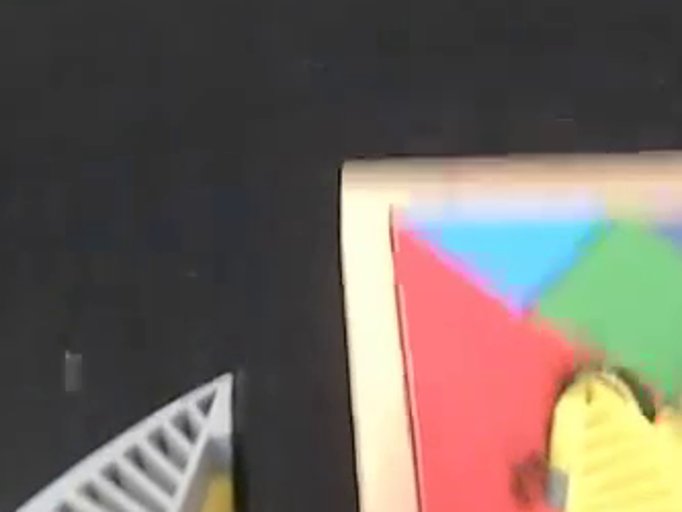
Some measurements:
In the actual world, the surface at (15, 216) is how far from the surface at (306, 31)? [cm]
about 8.3 centimetres
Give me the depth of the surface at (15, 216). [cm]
about 20.1 centimetres
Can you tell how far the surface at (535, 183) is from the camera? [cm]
about 20.4 centimetres
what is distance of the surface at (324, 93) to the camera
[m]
about 0.220 metres
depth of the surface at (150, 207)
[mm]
about 203 millimetres
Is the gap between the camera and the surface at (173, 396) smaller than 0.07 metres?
no
